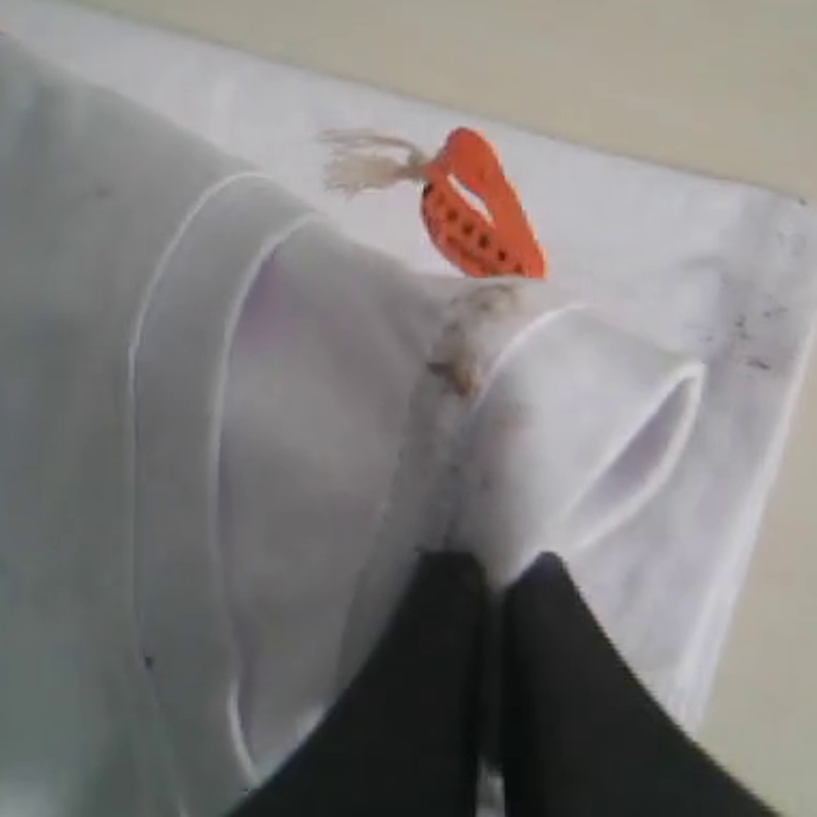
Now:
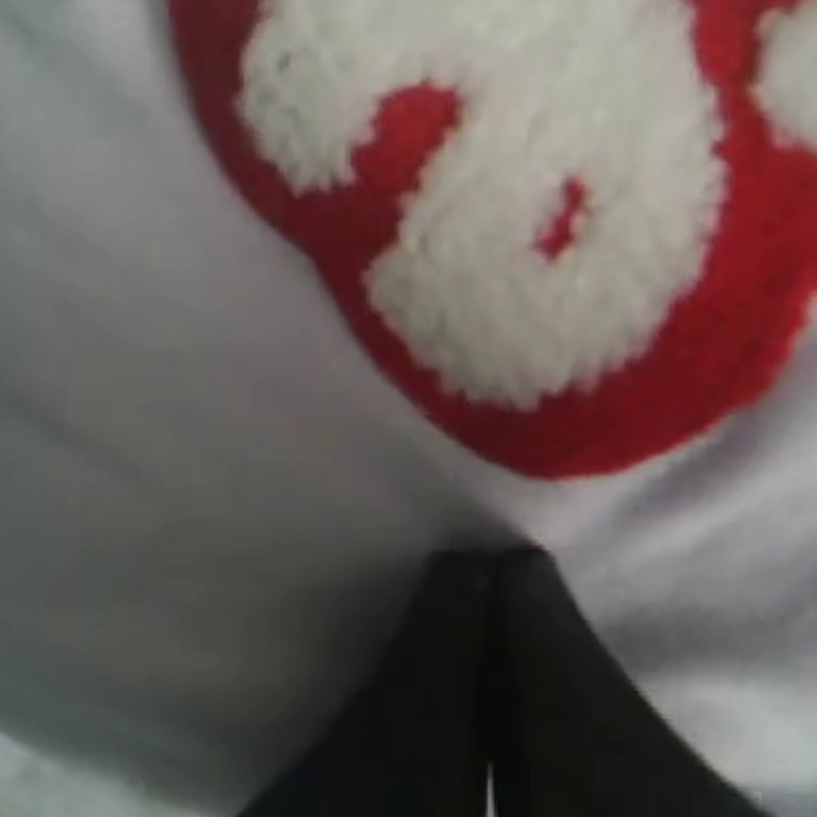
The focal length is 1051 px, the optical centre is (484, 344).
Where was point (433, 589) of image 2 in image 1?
on the gripper
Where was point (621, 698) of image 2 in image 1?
on the gripper
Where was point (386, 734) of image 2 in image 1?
on the gripper
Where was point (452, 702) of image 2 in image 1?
on the gripper
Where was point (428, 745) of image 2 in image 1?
on the gripper
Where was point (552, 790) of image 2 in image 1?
on the gripper
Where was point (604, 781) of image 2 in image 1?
on the gripper
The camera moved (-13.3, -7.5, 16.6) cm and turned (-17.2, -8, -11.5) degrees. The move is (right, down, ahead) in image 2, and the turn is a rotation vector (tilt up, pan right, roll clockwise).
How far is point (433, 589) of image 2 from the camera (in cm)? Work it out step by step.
Same point in image 1: it moves with the camera, so can't triangulate
Depth by eye ~ 10.6 cm
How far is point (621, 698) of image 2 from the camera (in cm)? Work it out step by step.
Same point in image 1: it moves with the camera, so can't triangulate
Depth by eye ~ 8.6 cm
